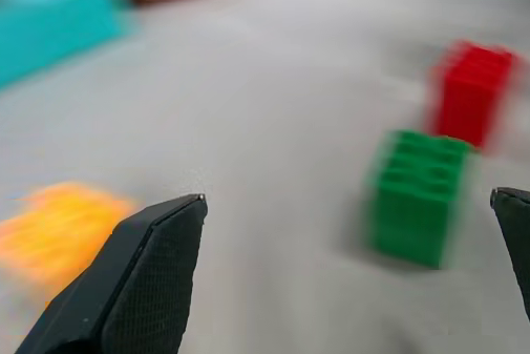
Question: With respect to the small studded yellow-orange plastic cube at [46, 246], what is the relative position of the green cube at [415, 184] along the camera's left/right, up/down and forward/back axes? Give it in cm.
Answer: right by 12.0 cm; up by 2.0 cm; forward by 0.9 cm

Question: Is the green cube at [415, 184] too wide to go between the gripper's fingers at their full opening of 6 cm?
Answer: no

